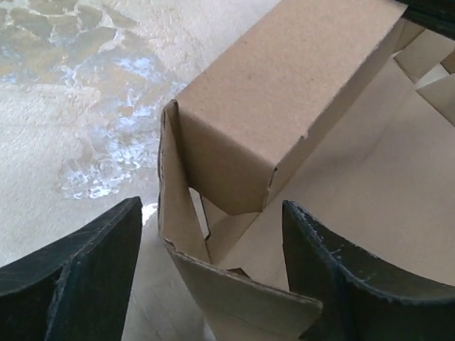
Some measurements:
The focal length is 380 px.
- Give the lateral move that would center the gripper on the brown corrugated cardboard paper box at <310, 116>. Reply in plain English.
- Roughly 27mm to the right.
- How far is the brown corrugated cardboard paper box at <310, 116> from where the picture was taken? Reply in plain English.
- 92mm, roughly.
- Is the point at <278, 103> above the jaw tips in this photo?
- Yes.
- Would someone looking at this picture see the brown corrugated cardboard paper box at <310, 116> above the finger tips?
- Yes.
